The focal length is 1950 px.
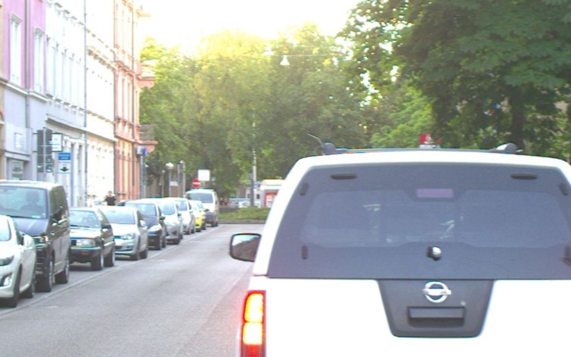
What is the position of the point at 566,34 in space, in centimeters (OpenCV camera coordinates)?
(450, -229, 3139)

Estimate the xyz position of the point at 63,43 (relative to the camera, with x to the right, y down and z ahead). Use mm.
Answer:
(-8215, -4959, 71845)

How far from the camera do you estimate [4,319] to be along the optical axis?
2533 cm

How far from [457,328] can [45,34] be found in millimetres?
58046

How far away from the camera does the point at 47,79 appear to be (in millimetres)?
66215

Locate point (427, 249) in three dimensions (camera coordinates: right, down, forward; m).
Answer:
(0.71, 0.35, 9.78)

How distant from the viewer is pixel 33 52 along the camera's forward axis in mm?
63710

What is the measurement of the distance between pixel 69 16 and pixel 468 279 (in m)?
65.1

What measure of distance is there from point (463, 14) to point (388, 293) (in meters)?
20.6

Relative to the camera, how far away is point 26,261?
29.2 m

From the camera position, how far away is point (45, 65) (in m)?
65.6

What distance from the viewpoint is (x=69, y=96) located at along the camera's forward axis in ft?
237

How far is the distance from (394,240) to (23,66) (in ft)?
175

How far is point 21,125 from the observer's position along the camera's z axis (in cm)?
6066

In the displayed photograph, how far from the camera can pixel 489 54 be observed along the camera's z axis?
1242 inches

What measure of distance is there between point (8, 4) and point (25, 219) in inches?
1145

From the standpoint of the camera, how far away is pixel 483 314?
8.39m
